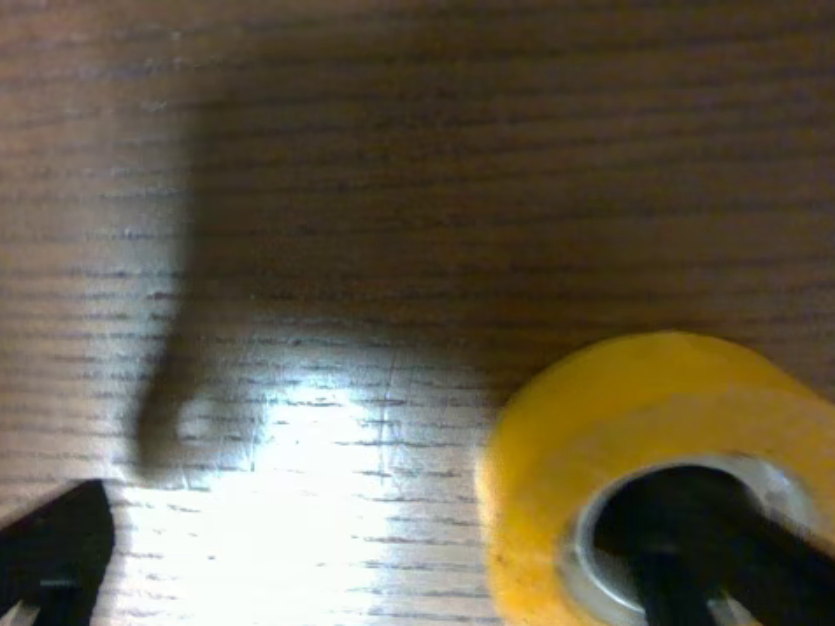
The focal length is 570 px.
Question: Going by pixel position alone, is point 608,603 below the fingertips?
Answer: Yes.

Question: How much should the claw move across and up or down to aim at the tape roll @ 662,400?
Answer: 3.9 centimeters right and 3.1 centimeters up in the gripper's frame.

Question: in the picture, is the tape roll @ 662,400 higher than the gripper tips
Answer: Yes.

